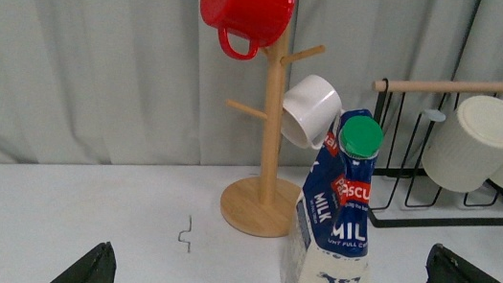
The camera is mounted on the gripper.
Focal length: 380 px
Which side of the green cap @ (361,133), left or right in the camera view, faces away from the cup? right
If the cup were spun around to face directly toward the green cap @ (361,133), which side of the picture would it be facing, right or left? right
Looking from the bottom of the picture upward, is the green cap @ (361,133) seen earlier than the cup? yes
